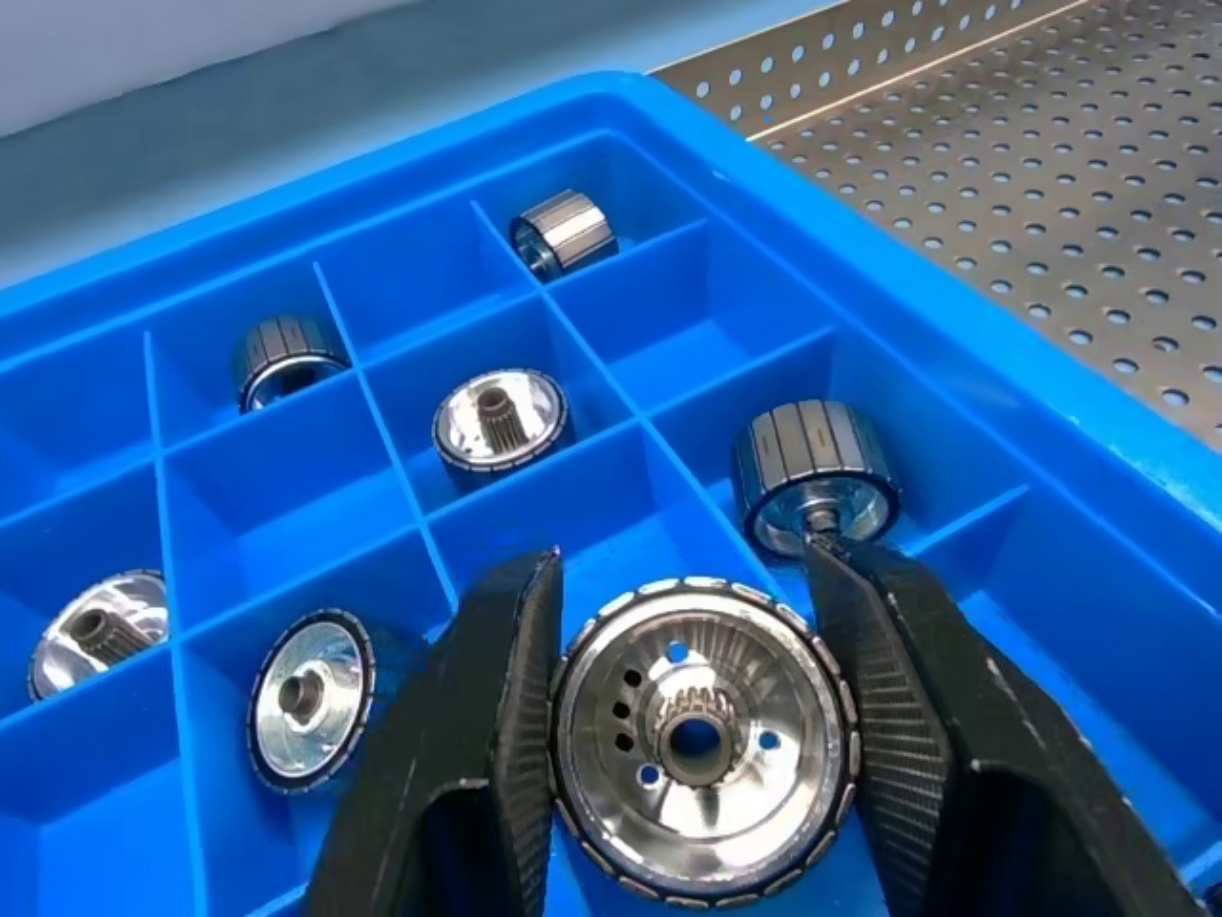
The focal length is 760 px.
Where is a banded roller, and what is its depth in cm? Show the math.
Pixel: (816, 480)
Opposite edges: (738, 497), (883, 456)
Apparent size = sqrt((883 - 738)**2 + (497 - 456)**2) = 151 px
Real size ~ 3.1 cm
Distance = focal length * real size / apparent size = 760 * 3.1 / 151 = 15.6 cm
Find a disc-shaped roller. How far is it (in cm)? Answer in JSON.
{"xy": [701, 738], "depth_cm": 9.2}
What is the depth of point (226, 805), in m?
0.131
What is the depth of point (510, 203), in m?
0.229
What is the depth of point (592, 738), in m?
0.095
